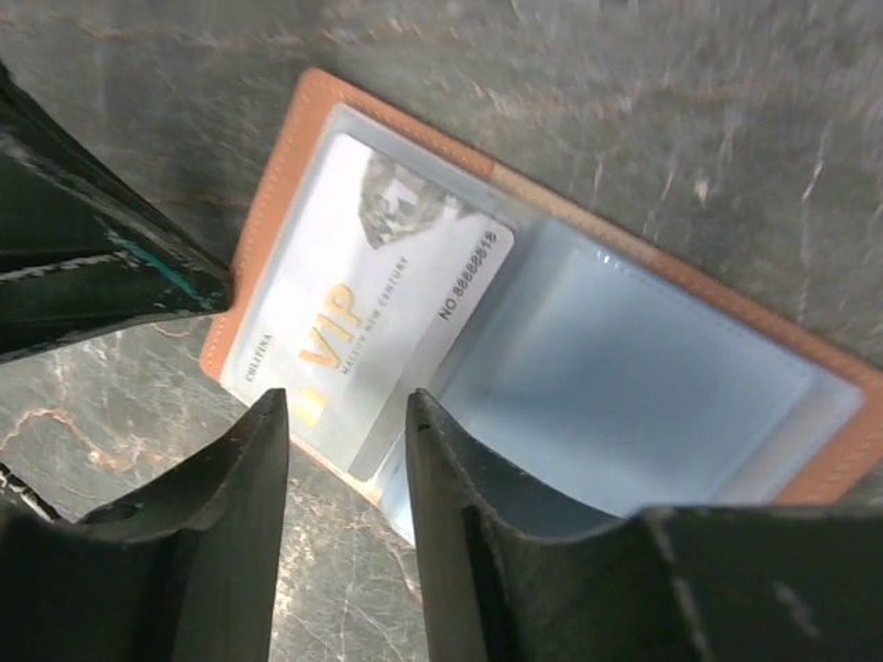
fingertips to the pale VIP credit card at (391, 254):
0.043 m
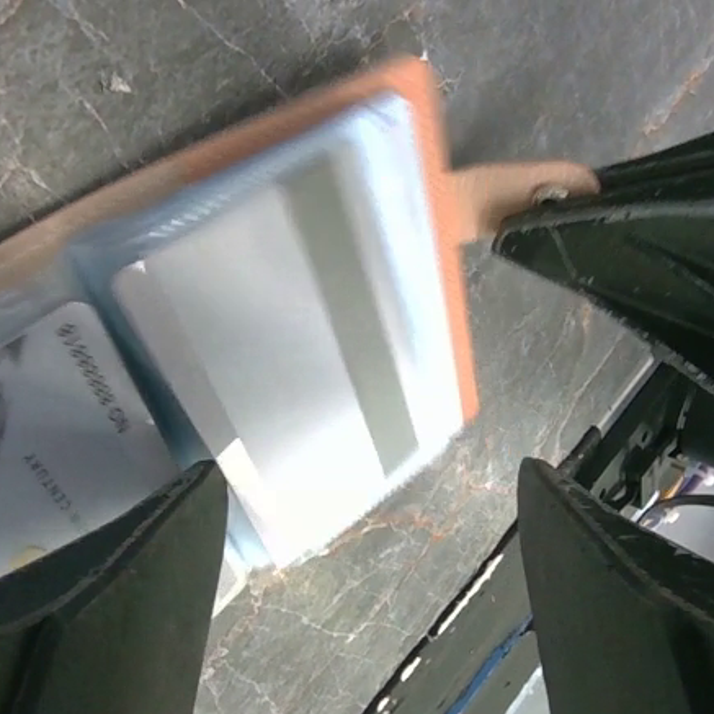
fingertips to the pale VIP credit card at (18, 455):
0.067 m
